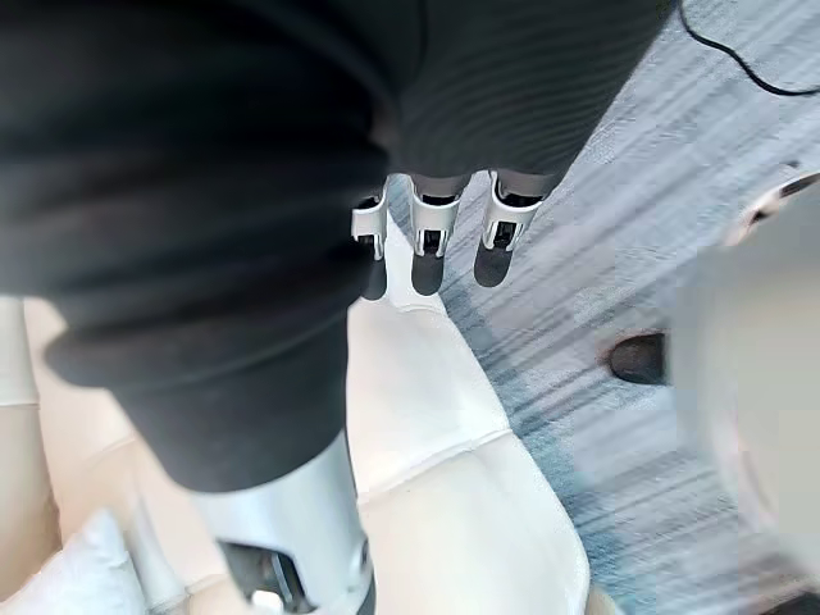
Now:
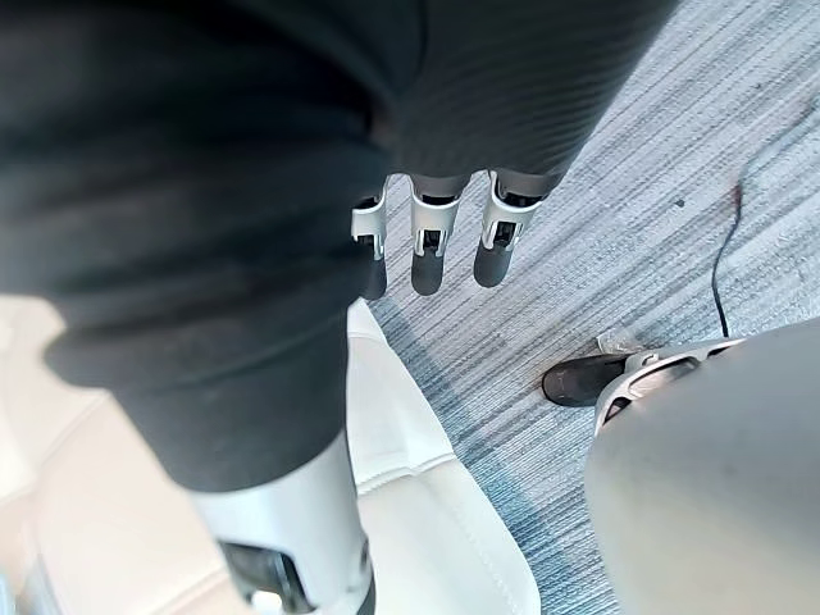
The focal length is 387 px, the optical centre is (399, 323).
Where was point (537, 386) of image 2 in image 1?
[603, 362]
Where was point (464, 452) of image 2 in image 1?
[518, 424]
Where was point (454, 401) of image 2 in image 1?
[511, 373]
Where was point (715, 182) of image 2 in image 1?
out of view
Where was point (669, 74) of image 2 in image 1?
[791, 9]
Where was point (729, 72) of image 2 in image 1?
out of view
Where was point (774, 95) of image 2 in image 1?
out of view
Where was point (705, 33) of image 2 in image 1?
out of view
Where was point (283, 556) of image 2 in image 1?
on the gripper
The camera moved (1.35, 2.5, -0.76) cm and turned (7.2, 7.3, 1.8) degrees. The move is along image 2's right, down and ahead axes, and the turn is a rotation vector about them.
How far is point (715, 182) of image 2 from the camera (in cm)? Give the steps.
Same point in image 1: out of view, so can't triangulate
Depth ≈ 52.8 cm
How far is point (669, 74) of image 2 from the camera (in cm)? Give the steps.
Same point in image 1: (791, 9)
Lens distortion: too large to triangulate
Depth ≈ 55.7 cm
